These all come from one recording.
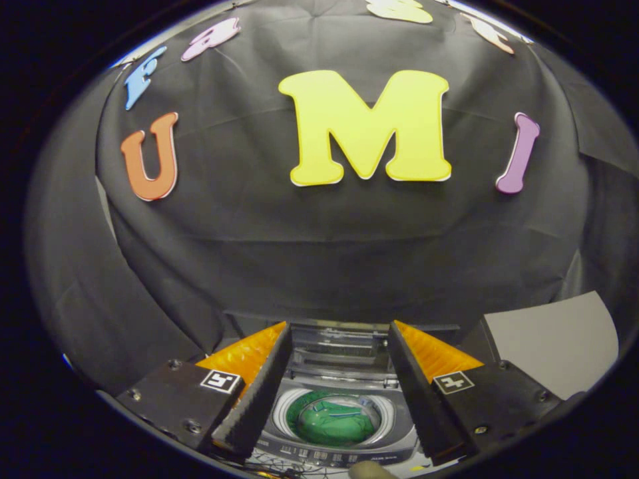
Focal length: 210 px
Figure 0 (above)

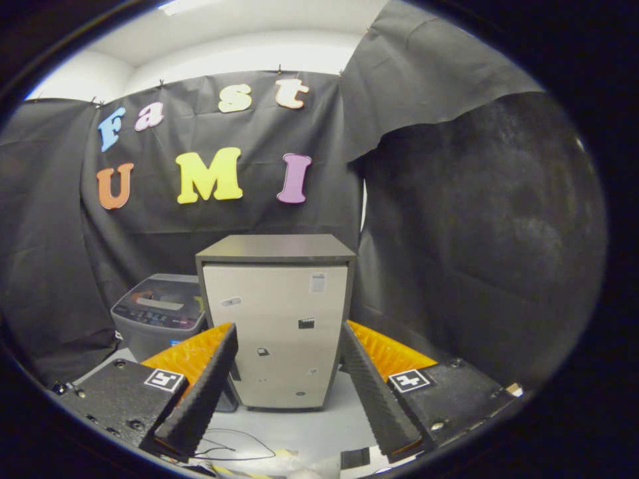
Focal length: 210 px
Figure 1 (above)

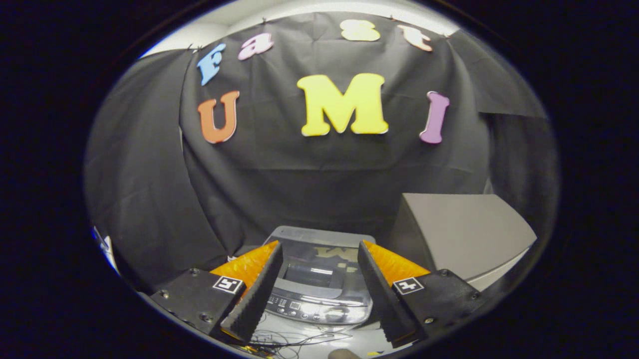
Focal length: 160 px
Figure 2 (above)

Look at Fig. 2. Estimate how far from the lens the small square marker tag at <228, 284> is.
2.3 inches.
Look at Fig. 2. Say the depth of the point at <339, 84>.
14.2 inches.
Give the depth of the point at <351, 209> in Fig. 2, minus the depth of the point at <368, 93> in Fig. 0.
7.7 inches.
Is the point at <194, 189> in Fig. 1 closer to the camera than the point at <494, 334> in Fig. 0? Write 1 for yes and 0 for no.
0
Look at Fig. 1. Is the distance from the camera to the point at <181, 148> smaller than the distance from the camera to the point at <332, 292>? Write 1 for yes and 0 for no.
0
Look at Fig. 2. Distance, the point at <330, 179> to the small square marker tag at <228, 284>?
17.5 inches.
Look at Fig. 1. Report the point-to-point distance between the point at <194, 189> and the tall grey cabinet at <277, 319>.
26.9 inches.
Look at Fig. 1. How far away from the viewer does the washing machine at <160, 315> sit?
20.7 inches.
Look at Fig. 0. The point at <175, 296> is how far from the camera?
29.8 inches.
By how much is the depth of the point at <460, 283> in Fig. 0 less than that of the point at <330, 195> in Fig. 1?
11.7 inches.
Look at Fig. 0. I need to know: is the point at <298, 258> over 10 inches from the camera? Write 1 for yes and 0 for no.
1
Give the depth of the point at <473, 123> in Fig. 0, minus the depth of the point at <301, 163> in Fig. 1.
-20.0 inches.
